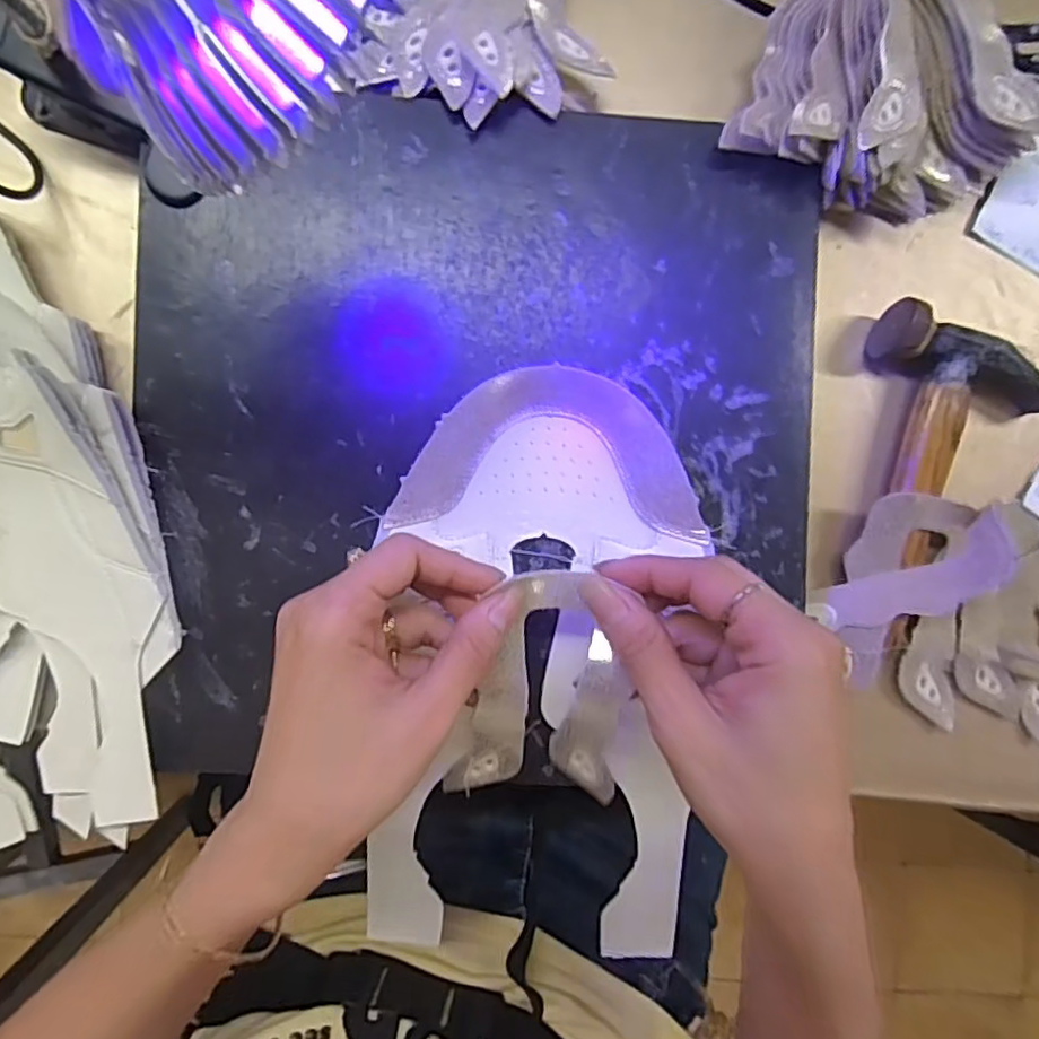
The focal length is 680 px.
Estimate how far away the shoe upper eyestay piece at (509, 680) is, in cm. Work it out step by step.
Edges: (584, 574), (586, 792)
Actual size ≈ 9.1 cm
Size in the image = sqrt((586 - 584)^2 + (792 - 574)^2) = 218 px
Depth = focal length * actual size / size in the image = 680 * 9.1 / 218 = 28.4 cm
